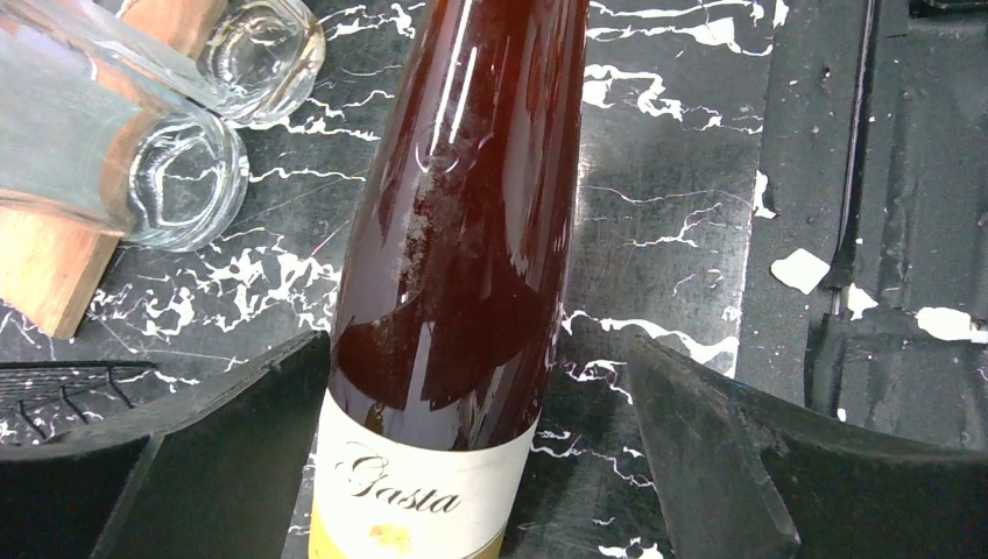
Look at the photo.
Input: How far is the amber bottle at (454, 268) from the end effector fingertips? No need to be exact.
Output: About 0.03 metres from the amber bottle at (454, 268).
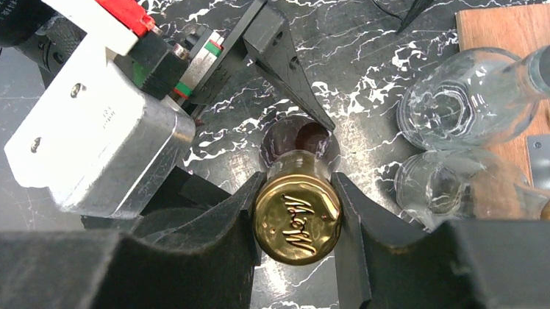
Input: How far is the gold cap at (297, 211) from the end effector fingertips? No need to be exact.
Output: About 0.05 metres from the gold cap at (297, 211).
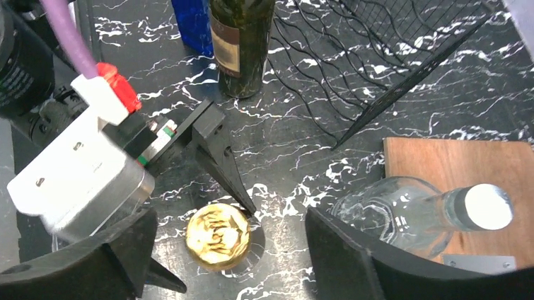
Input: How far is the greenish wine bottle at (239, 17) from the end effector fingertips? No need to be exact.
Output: About 0.25 metres from the greenish wine bottle at (239, 17).
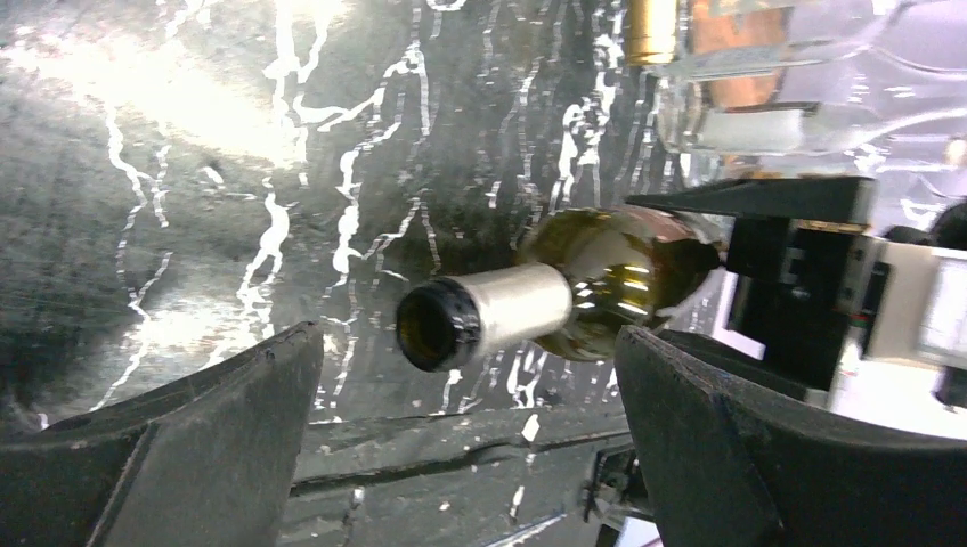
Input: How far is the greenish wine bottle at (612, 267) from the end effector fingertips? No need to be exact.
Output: About 0.09 metres from the greenish wine bottle at (612, 267).
